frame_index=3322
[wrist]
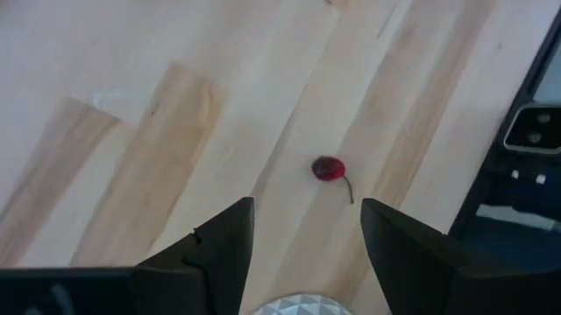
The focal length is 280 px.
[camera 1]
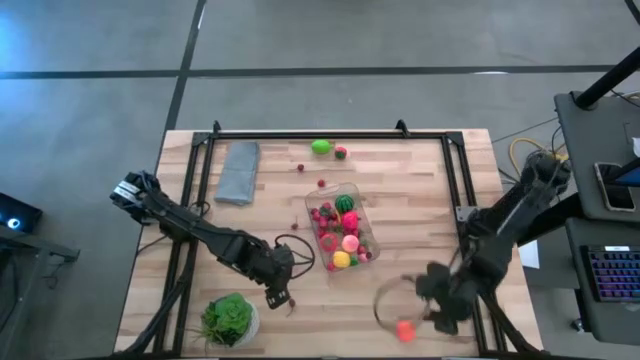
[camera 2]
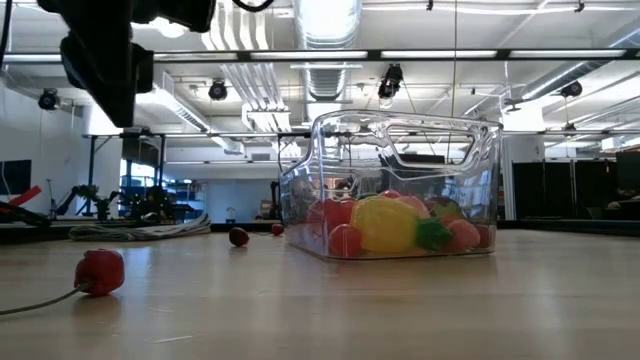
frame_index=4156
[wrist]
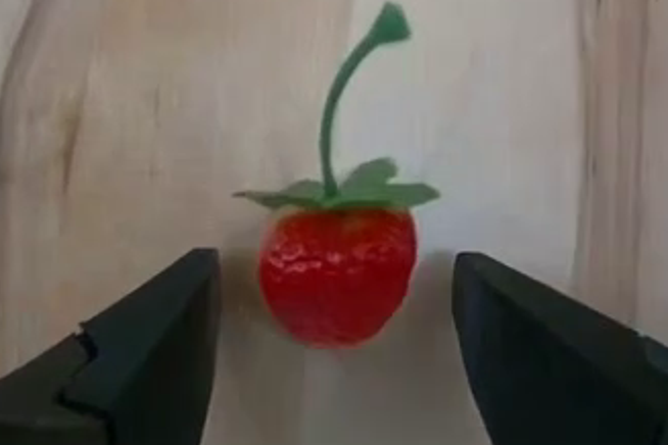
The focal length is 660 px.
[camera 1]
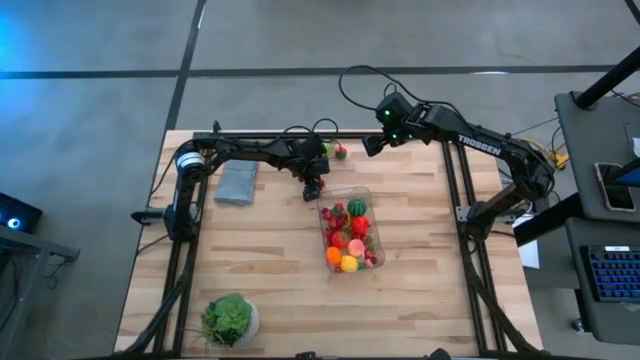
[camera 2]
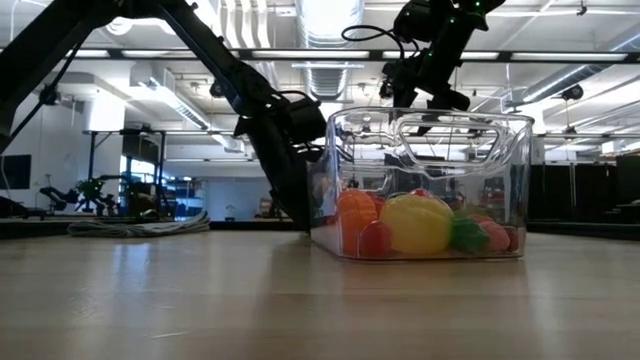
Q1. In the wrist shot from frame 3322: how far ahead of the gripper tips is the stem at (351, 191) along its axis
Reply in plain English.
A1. Counting only the direction the gripper points, the stem at (351, 191) is ahead of the jaw tips by 10.9 centimetres.

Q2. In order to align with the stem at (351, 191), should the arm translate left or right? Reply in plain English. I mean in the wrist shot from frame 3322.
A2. The lateral correction needed for the stem at (351, 191) is to the right.

